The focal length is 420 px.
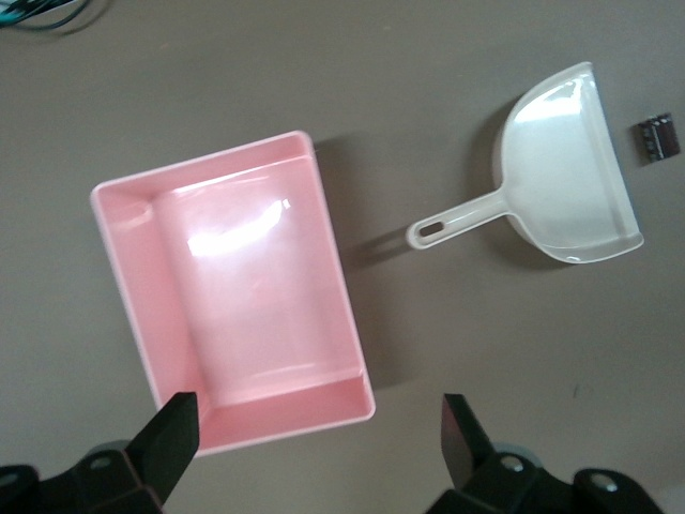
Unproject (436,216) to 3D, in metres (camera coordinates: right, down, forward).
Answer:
(0.097, -0.048, 0.447)

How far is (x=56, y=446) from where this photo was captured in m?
0.578

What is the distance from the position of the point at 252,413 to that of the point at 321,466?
0.132m

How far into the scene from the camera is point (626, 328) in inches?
21.33

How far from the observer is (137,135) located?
1.725 feet

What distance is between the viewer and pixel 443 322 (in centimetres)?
54.6

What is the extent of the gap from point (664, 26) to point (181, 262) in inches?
26.20

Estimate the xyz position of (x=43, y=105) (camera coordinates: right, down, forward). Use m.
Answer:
(-0.386, -0.199, 0.525)

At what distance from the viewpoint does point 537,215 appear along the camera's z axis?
52.4 cm

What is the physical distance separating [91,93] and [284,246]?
1.021 ft

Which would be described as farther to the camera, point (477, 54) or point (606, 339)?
point (606, 339)

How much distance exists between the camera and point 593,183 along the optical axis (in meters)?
0.517

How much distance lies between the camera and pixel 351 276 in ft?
1.775

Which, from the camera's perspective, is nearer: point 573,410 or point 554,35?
point 554,35

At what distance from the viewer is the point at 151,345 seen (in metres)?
0.474

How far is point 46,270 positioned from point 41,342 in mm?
100
